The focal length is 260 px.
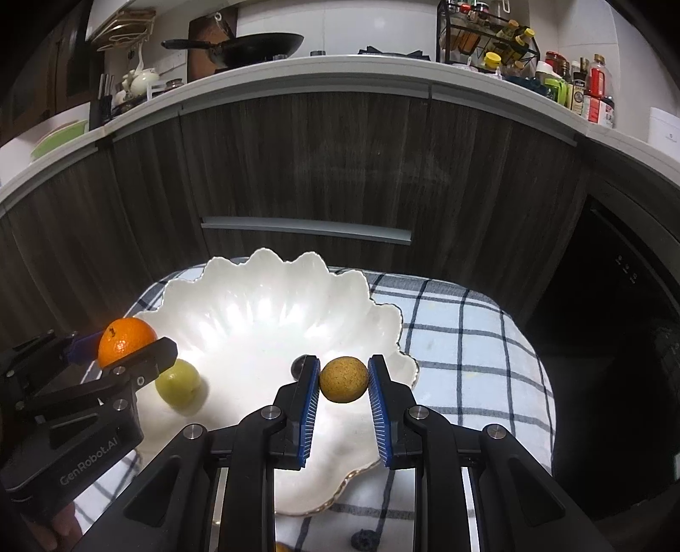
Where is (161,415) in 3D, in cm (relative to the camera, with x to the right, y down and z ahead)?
(-17.9, 12.1, 19.1)

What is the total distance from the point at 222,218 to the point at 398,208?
46.9 cm

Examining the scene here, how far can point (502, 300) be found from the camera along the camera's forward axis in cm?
65.8

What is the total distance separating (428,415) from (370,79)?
1.770ft

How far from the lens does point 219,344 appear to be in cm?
27.8

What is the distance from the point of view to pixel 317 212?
598mm

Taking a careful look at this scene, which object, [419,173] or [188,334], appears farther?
[419,173]

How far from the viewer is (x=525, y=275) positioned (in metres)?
0.585

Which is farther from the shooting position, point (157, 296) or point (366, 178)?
point (366, 178)

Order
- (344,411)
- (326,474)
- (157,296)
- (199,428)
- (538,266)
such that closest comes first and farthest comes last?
(199,428), (326,474), (344,411), (157,296), (538,266)

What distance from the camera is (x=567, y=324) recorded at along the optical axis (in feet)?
1.462

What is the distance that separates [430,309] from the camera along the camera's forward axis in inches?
12.95

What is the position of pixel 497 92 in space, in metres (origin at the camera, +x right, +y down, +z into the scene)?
(0.288, -0.374, 0.316)

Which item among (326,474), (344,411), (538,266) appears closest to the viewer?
(326,474)

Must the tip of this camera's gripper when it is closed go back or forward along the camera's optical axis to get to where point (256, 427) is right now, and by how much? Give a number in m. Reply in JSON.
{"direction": "back", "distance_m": 0.064}

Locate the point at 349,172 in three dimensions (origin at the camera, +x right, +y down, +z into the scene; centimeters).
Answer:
(1.3, -25.8, 51.9)

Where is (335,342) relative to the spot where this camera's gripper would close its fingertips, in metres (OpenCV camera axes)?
(-0.010, 0.017, 0.149)

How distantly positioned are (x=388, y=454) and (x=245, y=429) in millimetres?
41

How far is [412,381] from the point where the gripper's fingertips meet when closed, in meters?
0.079

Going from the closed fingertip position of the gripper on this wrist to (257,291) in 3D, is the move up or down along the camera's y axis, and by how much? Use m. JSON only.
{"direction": "up", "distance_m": 0.038}

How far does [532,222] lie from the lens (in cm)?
48.8

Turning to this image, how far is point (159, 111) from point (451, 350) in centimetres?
83.7

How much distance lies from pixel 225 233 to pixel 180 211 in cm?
17.4

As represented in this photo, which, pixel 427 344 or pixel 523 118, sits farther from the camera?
pixel 523 118

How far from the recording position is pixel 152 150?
1.703 ft

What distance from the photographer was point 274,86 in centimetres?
40.3

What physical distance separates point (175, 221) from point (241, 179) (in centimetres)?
30.3
